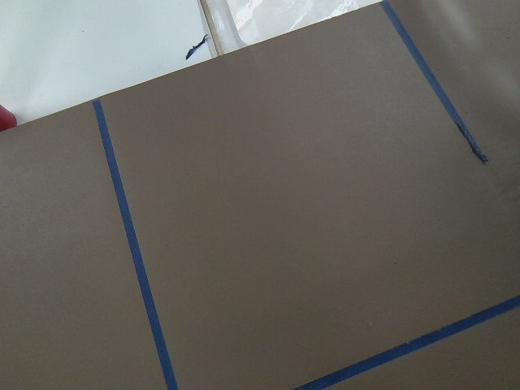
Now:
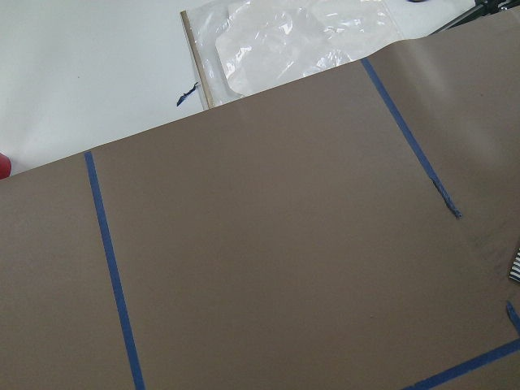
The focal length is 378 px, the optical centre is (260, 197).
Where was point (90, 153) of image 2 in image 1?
[99, 101]
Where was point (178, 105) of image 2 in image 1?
[187, 58]
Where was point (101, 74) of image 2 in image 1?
[107, 27]
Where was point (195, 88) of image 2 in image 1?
[204, 40]
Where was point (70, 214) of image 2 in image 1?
[80, 163]
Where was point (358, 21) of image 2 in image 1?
out of view
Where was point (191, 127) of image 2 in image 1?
[203, 74]
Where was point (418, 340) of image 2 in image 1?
[444, 285]
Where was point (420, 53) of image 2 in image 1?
out of view
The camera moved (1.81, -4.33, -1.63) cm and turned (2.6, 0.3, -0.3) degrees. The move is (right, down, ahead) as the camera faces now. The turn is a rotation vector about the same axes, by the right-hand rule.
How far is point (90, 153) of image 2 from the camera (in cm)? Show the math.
Match in image 1: (99, 101)
Lens distortion: small
Without the rotation = (99, 101) rotated by (-2.6, -0.3, 0.3) degrees = (99, 118)
Disparity in y = 118 − 153 = -35 px
Pixels from centre = 118 − 197 = -79 px
Depth = (focal length × move down − pixels from centre × move ahead) ÷ disparity = (378 × (-4.33) − (-79) × (-1.63)) ÷ (-35) = (-1636.74 − 128.77) ÷ (-35) = -1765.51 ÷ (-35) = 50.4 cm
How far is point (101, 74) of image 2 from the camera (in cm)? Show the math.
Match in image 1: (107, 27)
Lens distortion: small
Without the rotation = (107, 27) rotated by (-2.6, -0.3, 0.3) degrees = (108, 46)
Disparity in y = 46 − 74 = -28 px
Pixels from centre = 46 − 197 = -151 px
Depth = (focal length × move down − pixels from centre × move ahead) ÷ disparity = (378 × (-4.33) − (-151) × (-1.63)) ÷ (-28) = (-1636.74 − 246.13) ÷ (-28) = -1882.87 ÷ (-28) = 67.2 cm
